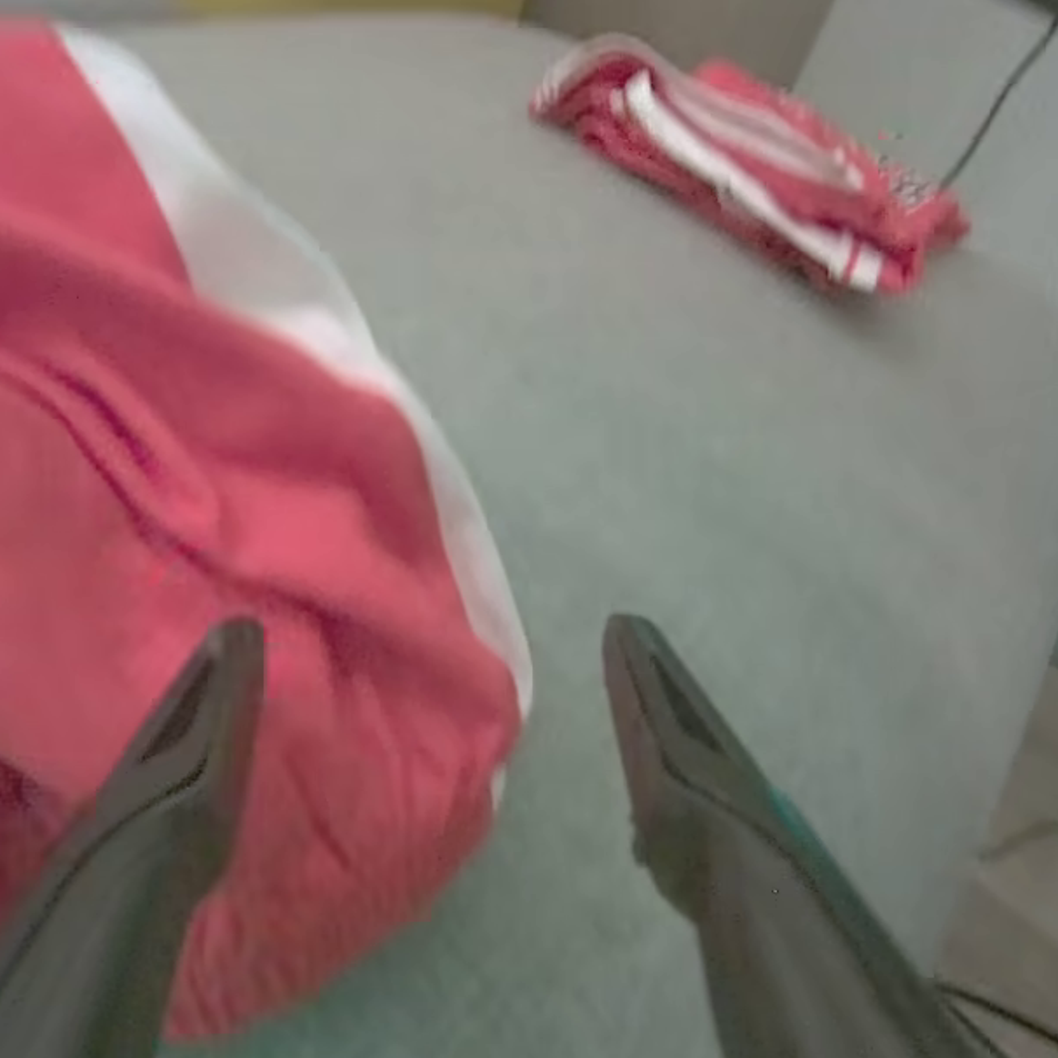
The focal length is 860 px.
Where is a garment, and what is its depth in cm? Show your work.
Pixel: (714, 137)
Edge pixels: (714, 222), (789, 97)
Size in pixels = √((789 - 714)² + (222 - 97)²) = 146 px
Real size ≈ 5.9 cm
Depth = focal length × real size / size in pixels = 860 × 5.9 / 146 = 34.8 cm
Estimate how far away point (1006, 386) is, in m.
0.371
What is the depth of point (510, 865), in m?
0.169
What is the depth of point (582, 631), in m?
0.210
